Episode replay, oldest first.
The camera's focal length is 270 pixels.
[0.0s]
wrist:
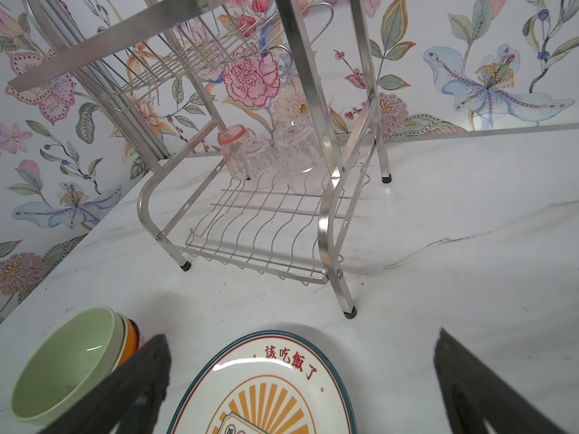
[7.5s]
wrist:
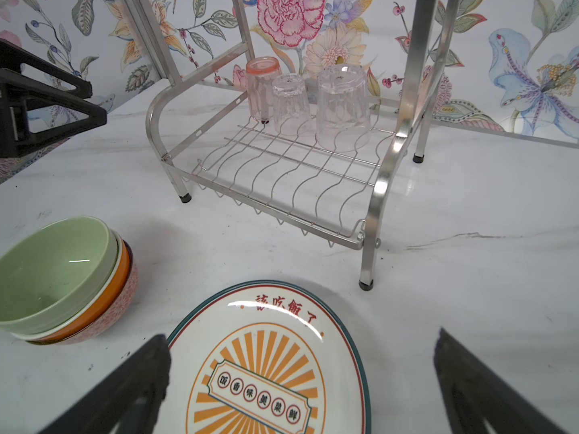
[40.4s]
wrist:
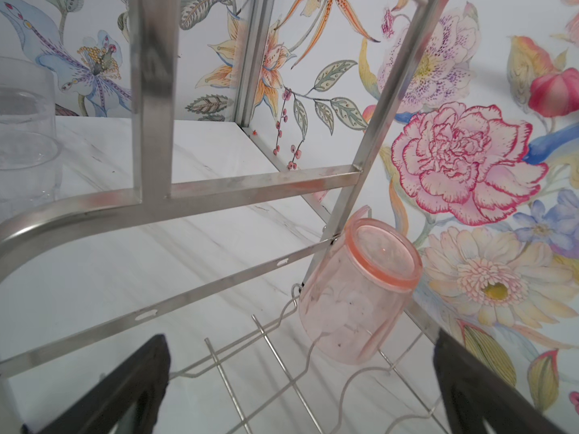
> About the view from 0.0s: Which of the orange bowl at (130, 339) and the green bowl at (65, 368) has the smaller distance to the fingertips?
The orange bowl.
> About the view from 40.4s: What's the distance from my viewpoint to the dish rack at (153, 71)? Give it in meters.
0.093 m.
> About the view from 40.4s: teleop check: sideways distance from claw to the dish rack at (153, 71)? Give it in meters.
0.049 m to the left.
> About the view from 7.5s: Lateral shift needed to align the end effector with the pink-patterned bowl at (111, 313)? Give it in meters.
0.192 m to the left.
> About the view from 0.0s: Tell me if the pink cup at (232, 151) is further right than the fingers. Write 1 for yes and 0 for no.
0
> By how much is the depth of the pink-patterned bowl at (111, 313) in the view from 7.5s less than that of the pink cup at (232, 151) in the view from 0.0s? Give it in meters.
0.215 m.
